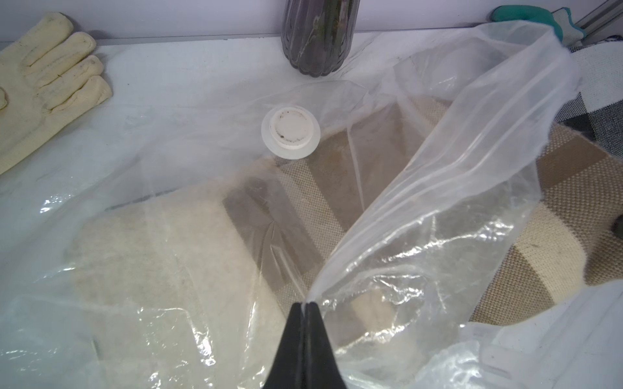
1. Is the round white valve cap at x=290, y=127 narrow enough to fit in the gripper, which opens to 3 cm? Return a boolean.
False
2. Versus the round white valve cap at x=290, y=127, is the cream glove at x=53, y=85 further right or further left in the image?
left
